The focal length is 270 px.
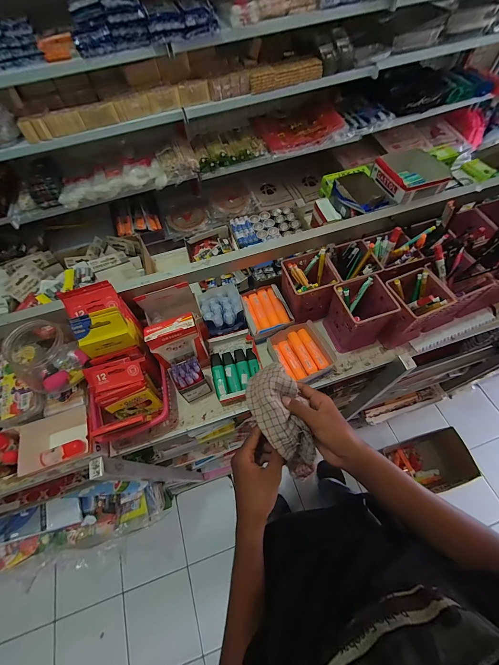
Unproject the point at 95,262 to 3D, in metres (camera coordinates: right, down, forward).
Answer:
(-0.381, -0.174, 0.672)

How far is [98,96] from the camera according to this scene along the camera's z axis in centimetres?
112.8

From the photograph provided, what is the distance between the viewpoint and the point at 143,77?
1.078 metres

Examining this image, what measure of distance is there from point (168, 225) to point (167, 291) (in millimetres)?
1062

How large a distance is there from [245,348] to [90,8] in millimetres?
1149

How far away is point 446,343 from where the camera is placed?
62.9 cm

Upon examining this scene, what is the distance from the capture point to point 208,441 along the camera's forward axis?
0.742 meters

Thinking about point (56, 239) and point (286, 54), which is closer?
point (286, 54)

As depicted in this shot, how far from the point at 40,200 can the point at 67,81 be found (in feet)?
1.589

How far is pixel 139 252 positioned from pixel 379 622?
757 millimetres

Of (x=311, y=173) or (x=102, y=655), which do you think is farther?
(x=311, y=173)

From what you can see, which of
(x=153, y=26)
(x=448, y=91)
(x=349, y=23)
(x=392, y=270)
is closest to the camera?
(x=392, y=270)

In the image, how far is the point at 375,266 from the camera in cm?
56.8

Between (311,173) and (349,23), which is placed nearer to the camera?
(349,23)

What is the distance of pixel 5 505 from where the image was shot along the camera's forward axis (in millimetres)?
664

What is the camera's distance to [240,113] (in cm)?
141.9

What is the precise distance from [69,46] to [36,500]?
53.17 inches

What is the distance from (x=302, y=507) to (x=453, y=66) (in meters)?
2.448

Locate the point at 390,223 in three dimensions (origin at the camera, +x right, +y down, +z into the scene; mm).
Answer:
(306, -237, 590)

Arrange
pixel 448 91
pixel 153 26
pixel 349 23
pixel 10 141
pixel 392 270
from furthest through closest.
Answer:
1. pixel 448 91
2. pixel 349 23
3. pixel 10 141
4. pixel 153 26
5. pixel 392 270

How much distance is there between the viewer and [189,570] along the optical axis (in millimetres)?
1181

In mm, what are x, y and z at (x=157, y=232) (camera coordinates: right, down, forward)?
(-504, -551, 1491)

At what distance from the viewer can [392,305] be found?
0.540 metres
